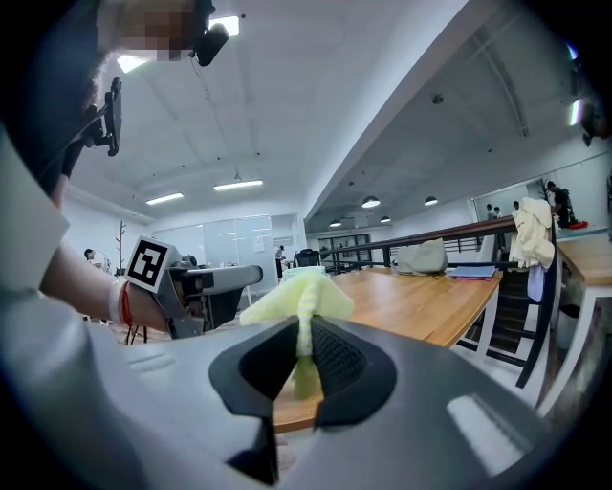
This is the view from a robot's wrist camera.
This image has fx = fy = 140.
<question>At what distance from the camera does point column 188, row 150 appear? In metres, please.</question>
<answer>about 2.52 m</answer>
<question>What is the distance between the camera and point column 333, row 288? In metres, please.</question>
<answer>about 0.12 m</answer>
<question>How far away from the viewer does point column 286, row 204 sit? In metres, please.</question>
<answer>about 4.36 m</answer>
